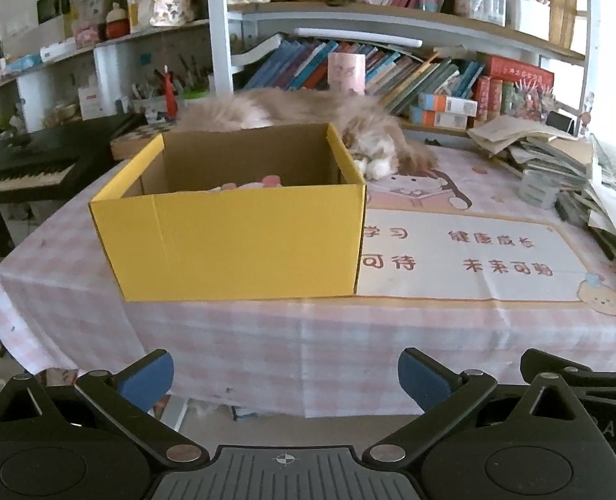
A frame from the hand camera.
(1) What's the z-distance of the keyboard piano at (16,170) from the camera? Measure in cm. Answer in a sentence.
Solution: The estimated depth of the keyboard piano at (16,170) from the camera is 71.0 cm.
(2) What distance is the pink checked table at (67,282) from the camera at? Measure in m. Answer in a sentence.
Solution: Seen from the camera, the pink checked table at (67,282) lies at a depth of 0.352 m.
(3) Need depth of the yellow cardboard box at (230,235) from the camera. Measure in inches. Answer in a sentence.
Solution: From the lens, the yellow cardboard box at (230,235) is about 11.4 in away.
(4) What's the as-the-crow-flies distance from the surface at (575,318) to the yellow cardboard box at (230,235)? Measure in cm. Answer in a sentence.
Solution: The distance separating the surface at (575,318) and the yellow cardboard box at (230,235) is roughly 39.0 cm.
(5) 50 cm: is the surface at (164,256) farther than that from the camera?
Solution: no
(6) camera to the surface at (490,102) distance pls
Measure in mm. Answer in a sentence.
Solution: Measured from the camera, the surface at (490,102) is 832 mm away.
